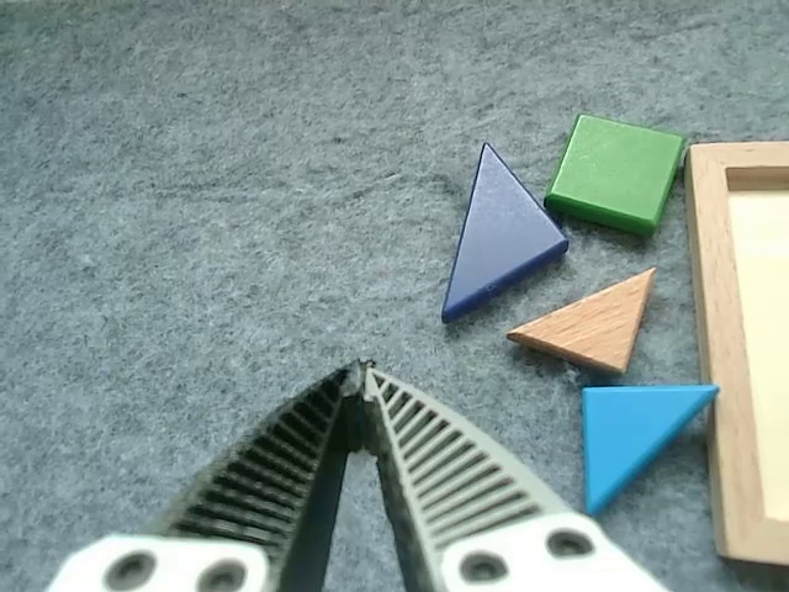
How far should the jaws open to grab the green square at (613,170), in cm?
Approx. 3.4 centimetres.

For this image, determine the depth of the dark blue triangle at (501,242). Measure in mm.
Approx. 175 millimetres.

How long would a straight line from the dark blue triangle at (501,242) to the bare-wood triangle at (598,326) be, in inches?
Approx. 1.5 inches.

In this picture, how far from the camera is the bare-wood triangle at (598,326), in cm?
Approx. 16.0 centimetres.

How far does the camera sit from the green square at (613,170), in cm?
Approx. 17.6 centimetres.

